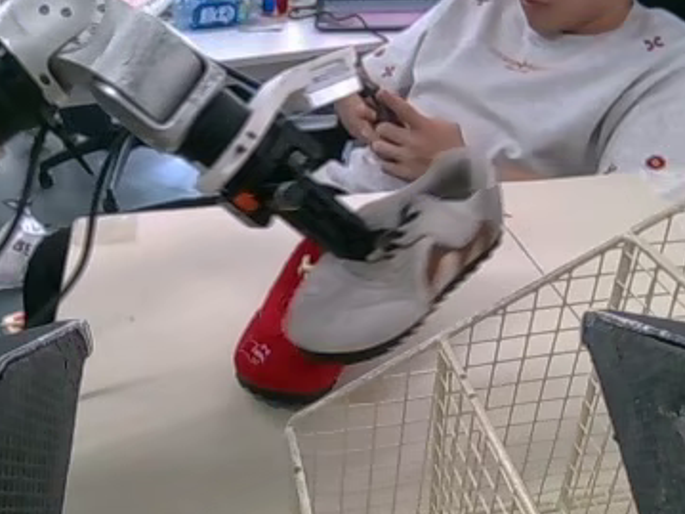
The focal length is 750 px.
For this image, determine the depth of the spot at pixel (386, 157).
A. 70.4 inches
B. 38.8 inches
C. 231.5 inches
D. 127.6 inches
B. 38.8 inches
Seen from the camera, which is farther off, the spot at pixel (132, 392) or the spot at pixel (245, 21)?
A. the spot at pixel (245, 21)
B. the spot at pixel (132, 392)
A. the spot at pixel (245, 21)
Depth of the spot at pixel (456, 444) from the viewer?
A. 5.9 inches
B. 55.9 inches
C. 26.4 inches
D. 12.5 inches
D. 12.5 inches
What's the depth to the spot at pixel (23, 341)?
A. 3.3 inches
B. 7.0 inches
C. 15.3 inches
A. 3.3 inches
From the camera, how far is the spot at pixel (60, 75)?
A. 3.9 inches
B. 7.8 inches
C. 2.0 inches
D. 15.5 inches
D. 15.5 inches
